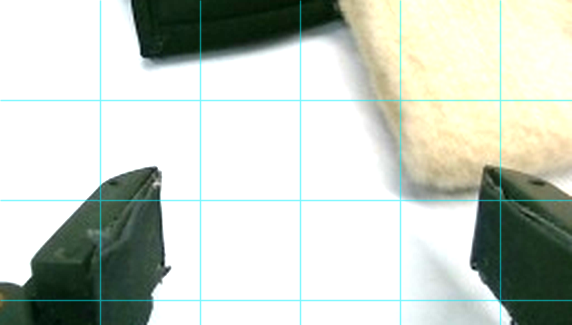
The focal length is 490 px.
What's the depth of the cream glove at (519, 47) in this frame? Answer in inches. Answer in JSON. {"answer_in": 5.1}
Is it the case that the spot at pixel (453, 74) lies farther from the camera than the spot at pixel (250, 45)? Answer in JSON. {"answer": false}
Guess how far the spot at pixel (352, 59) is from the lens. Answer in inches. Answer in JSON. {"answer_in": 6.0}
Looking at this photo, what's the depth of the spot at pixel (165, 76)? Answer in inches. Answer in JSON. {"answer_in": 5.9}
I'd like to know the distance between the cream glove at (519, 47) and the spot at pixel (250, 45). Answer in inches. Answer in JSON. {"answer_in": 3.1}
